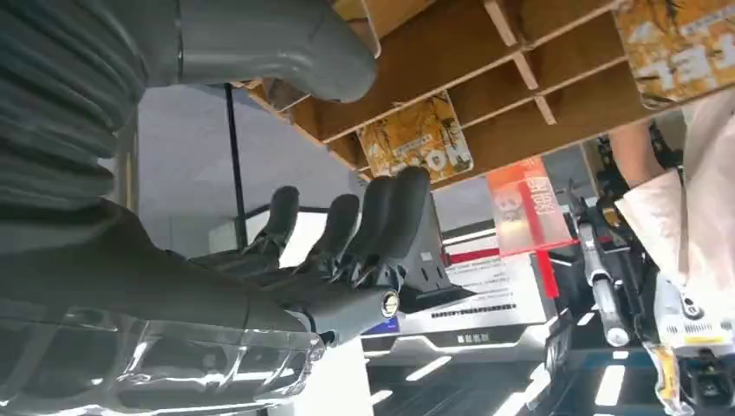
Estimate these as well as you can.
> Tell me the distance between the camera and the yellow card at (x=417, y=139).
Approximately 7.5 inches.
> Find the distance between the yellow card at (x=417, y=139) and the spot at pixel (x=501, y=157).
I get 1.7 inches.
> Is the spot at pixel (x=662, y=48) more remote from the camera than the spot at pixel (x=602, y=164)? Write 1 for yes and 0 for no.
0
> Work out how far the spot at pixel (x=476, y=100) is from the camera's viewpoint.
I'd say 7.0 inches.
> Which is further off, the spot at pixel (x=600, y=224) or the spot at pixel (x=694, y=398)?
The spot at pixel (x=600, y=224), I'd say.
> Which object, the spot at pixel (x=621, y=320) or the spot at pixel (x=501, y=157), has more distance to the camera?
The spot at pixel (x=621, y=320) is more distant.
